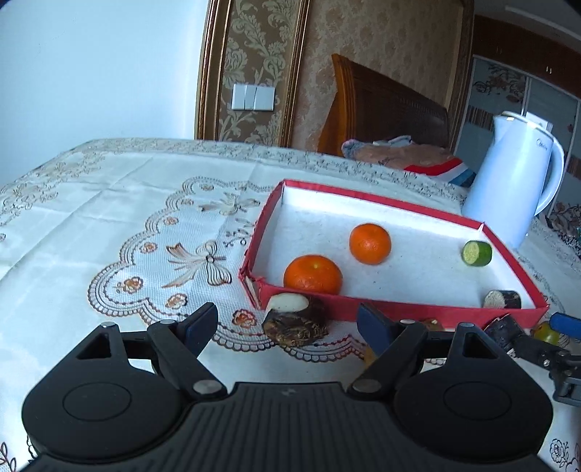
Question: Which one is closer up, the surface at (501, 126) or the shallow red cardboard tray @ (399, 311)?
Answer: the shallow red cardboard tray @ (399, 311)

Question: what is distance of the brown cut taro chunk @ (295, 321) to the camera
Answer: approx. 15.8 centimetres

Question: Find the distance between the shallow red cardboard tray @ (399, 311) and the brown cut taro chunk @ (295, 321).
Answer: approx. 8.2 centimetres

Question: Tell me how far into the scene the surface at (261, 139) sits, measured from the camera.
Answer: approx. 98.5 centimetres

Question: Which has more distance from the camera: the surface at (118, 175) or the surface at (345, 92)?
Answer: the surface at (345, 92)

Question: Any idea how far the surface at (261, 139) is from the surface at (501, 126)?
Answer: approx. 82.8 centimetres

Question: Figure out the depth difference between the surface at (312, 167) and the closer surface at (178, 255)
Answer: approx. 27.4 centimetres

Question: How far does the camera sit from the surface at (249, 356)?
Answer: approx. 16.5 centimetres

